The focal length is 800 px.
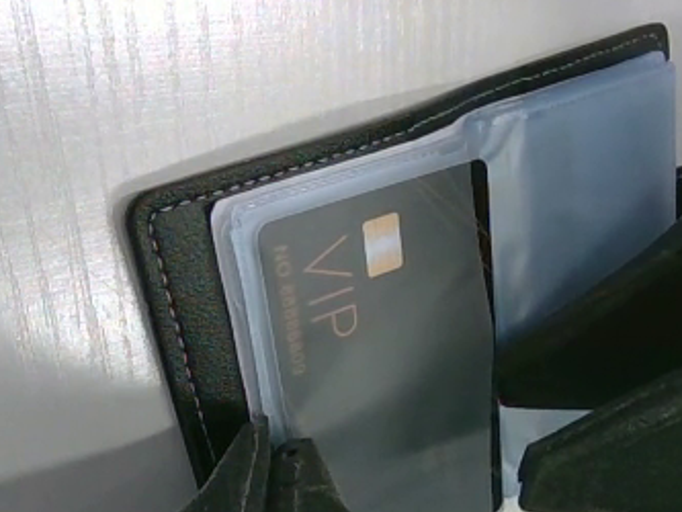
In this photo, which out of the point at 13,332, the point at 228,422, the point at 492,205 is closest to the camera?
the point at 13,332

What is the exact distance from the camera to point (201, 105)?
13.5cm

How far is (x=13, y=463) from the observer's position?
0.395 feet

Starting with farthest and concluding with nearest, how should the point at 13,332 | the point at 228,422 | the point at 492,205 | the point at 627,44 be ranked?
the point at 627,44 → the point at 492,205 → the point at 228,422 → the point at 13,332

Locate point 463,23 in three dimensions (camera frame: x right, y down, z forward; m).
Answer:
(0.025, -0.047, 0.172)

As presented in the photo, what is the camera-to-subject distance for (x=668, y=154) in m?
0.205

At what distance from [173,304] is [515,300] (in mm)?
81

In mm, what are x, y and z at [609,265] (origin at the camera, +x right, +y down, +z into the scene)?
(65, 3, 197)

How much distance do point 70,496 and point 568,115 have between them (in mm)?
128

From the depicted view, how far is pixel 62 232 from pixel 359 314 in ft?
0.185

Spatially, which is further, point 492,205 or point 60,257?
point 492,205

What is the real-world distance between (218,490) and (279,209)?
5.0 cm

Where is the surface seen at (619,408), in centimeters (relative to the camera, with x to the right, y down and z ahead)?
(5.1, 2.8, 14.4)

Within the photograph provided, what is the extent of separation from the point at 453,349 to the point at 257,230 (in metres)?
0.056

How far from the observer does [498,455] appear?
7.27 inches

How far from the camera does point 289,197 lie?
5.46 inches

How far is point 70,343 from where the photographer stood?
124 millimetres

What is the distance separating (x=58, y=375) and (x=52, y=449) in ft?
0.040

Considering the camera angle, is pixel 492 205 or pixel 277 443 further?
pixel 492 205

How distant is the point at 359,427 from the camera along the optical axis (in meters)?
0.156

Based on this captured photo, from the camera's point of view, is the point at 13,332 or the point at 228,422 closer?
the point at 13,332

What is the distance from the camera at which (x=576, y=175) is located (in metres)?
0.184

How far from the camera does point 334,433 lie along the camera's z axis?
0.499 ft
